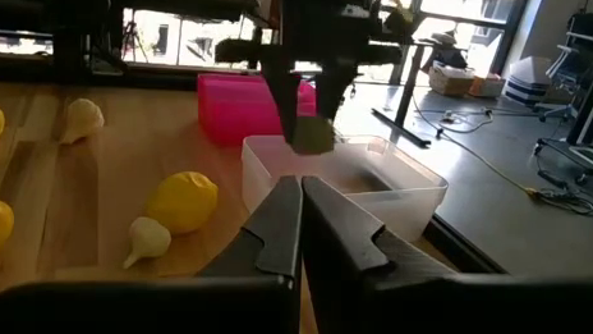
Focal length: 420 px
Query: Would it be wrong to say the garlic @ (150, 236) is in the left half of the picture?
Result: No.
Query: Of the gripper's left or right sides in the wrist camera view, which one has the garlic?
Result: Left.
